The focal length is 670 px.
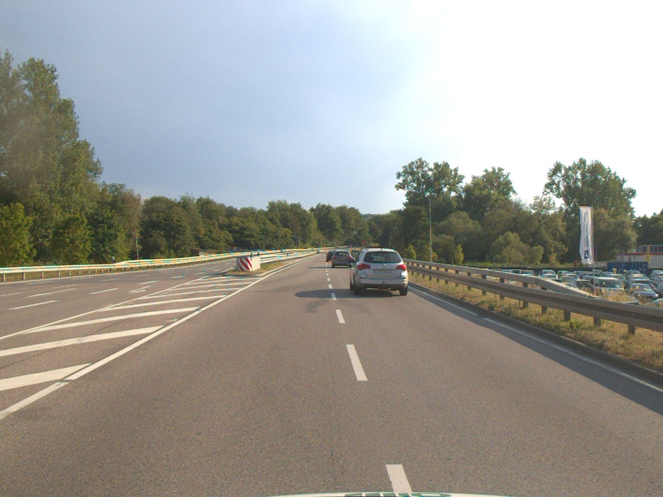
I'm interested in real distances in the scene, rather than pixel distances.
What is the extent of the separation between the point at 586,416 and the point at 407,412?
5.45ft

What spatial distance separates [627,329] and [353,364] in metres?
5.22

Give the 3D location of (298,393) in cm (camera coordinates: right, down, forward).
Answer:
(-36, 149, 726)

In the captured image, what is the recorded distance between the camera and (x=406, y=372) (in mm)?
8307

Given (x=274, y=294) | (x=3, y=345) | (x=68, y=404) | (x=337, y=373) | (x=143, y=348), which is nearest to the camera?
(x=68, y=404)

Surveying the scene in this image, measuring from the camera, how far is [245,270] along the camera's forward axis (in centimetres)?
3834

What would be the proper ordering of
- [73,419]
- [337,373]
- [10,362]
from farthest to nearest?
[10,362] > [337,373] > [73,419]

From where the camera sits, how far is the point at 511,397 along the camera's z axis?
695 centimetres

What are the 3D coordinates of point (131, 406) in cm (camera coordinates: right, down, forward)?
(-192, 145, 655)

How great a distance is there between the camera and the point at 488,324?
13657 mm

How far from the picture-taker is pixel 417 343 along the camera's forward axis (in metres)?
11.0

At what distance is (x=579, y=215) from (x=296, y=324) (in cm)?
3939

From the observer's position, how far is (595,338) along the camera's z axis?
10.4m

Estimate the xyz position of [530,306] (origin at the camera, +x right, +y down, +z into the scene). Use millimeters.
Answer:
(4690, 1304, 15616)

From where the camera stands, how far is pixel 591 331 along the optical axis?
11107 millimetres

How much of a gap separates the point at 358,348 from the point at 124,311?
26.4 ft

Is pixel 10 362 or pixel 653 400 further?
pixel 10 362

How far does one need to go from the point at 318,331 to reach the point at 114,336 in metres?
3.60

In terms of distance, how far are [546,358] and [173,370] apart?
5.19 metres

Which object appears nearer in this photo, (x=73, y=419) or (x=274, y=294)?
(x=73, y=419)

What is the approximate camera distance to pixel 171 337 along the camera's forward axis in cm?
1147

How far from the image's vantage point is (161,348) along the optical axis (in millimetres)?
10210

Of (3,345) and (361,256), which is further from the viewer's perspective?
(361,256)
